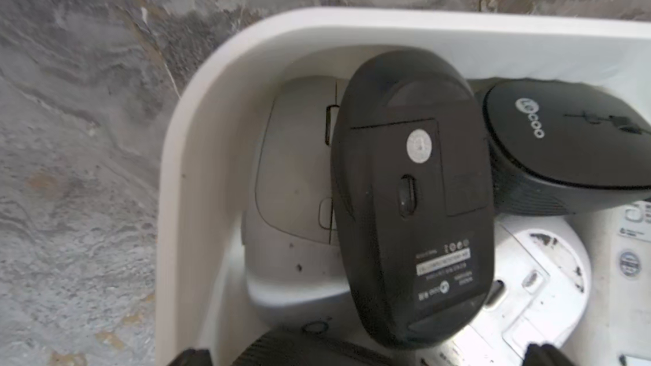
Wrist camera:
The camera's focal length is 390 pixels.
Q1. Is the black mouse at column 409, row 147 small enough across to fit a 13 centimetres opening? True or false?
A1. True

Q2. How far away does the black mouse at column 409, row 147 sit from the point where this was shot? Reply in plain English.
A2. The z-distance from the camera to the black mouse at column 409, row 147 is 12.5 centimetres.

